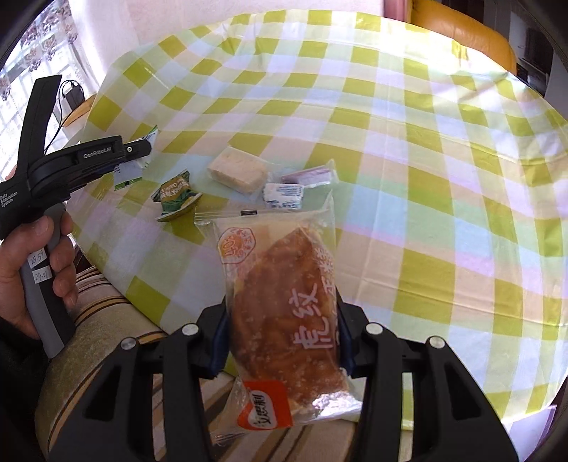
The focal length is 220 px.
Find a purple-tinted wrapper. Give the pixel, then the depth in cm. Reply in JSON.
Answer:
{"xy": [312, 176], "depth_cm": 19.6}

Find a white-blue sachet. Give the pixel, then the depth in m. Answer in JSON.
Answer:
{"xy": [284, 195], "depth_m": 0.182}

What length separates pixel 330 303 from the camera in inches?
3.39

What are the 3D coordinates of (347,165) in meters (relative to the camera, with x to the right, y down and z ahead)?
(0.069, -0.074, 0.221)

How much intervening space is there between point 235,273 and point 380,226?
139 millimetres

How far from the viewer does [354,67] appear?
32.6 cm

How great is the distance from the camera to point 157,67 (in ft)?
0.979

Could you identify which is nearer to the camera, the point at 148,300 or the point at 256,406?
the point at 256,406

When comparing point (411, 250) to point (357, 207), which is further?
point (357, 207)

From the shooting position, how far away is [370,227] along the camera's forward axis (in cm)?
18.0

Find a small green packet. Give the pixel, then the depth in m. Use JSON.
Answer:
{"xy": [176, 194], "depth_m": 0.201}

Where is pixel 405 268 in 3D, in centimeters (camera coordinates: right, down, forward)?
(9.9, 2.8, 15.6)

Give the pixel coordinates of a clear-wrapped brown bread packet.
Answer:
(284, 295)

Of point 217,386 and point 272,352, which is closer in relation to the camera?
point 272,352

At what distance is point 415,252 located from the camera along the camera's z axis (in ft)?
0.532

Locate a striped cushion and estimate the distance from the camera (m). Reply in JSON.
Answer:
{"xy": [103, 313], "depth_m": 0.137}

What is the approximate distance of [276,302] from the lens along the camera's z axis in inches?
3.32

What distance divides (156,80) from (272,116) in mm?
281

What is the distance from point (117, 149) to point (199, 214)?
0.106 metres

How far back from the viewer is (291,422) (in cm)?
6.6

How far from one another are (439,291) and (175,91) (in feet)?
1.722

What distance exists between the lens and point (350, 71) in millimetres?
327
